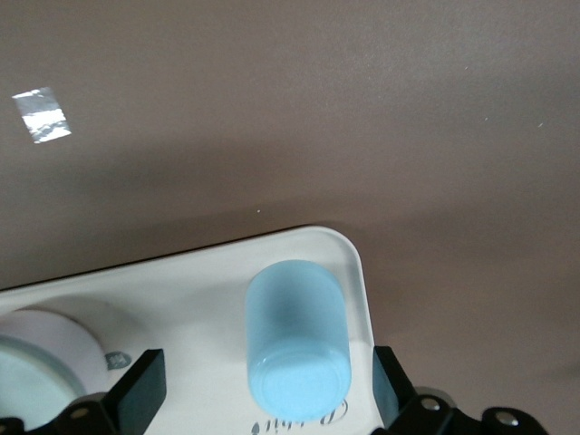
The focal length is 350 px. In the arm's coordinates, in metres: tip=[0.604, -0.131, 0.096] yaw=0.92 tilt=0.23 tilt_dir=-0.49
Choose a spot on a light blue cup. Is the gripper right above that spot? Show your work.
Light blue cup: pixel (297, 350)
Where the gripper would land: (272, 283)
Error right in the picture ~ 0.013 m
Error up in the picture ~ -0.011 m
Picture right, in the arm's axes = (cos(yaw), sin(yaw)) = (cos(0.92), sin(0.92)) = (0.606, 0.796)
Picture up, in the arm's axes = (-sin(yaw), cos(yaw)) = (-0.796, 0.606)
Move = error right * picture right + error up * picture up = 0.013 * (0.606, 0.796) + (-0.011) * (-0.796, 0.606) = (0.017, 0.004) m
New position = tip + move = (0.604, -0.131) + (0.017, 0.004) = (0.621, -0.127) m
Length of the move = sqrt(0.017**2 + 0.004**2) = 0.017 m
Lined up (within 0.02 m)? 0.017 < 0.02, so yes
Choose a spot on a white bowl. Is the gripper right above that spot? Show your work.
White bowl: pixel (37, 363)
Where the gripper would land: (272, 283)
Error right in the picture ~ -0.144 m
Error up in the picture ~ -0.035 m
Picture right, in the arm's axes = (cos(yaw), sin(yaw)) = (cos(0.92), sin(0.92)) = (0.606, 0.796)
Picture up, in the arm's axes = (-sin(yaw), cos(yaw)) = (-0.796, 0.606)
Move = error right * picture right + error up * picture up = -0.144 * (0.606, 0.796) + (-0.035) * (-0.796, 0.606) = (-0.059, -0.136) m
New position = tip + move = (0.604, -0.131) + (-0.059, -0.136) = (0.545, -0.267) m
Length of the move = sqrt((-0.059)**2 + (-0.136)**2) = 0.148 m
Lined up (within 0.02 m)? 0.148 >= 0.02, so no
